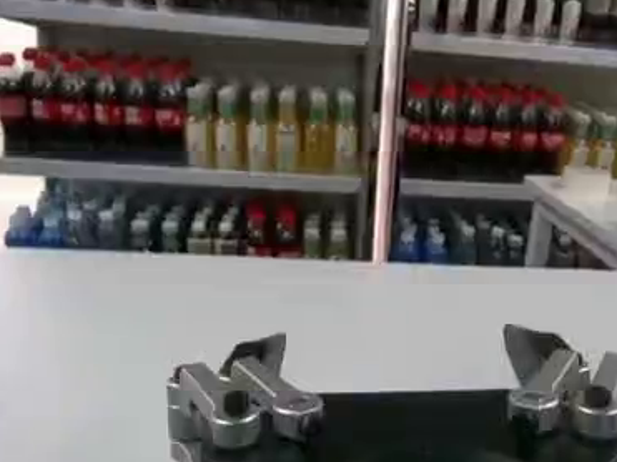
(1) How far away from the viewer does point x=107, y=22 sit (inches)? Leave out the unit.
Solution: 52.3
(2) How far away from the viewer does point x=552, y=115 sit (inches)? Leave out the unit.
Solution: 53.3
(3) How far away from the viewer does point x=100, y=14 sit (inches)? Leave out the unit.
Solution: 51.8
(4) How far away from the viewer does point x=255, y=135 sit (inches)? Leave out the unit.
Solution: 54.4
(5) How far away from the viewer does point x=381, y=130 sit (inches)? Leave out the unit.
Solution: 48.8
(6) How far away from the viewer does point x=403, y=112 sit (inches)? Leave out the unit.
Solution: 48.2
